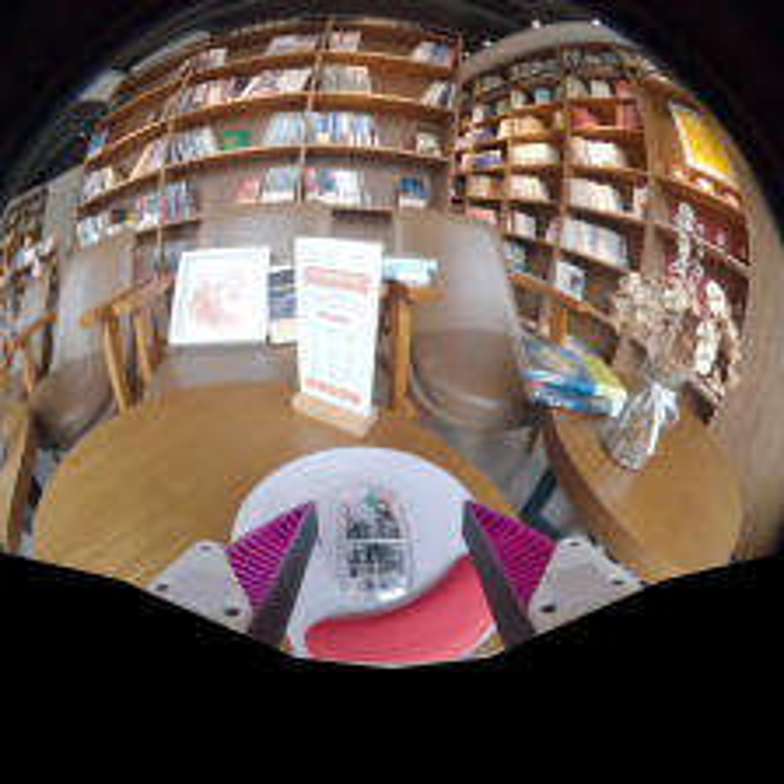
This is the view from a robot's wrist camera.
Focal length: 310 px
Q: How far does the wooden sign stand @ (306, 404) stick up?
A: 0.8 inches
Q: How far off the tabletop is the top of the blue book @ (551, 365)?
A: 2.1 inches
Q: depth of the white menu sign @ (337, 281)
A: 11.8 inches
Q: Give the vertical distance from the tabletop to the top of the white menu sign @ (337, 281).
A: 8.3 inches
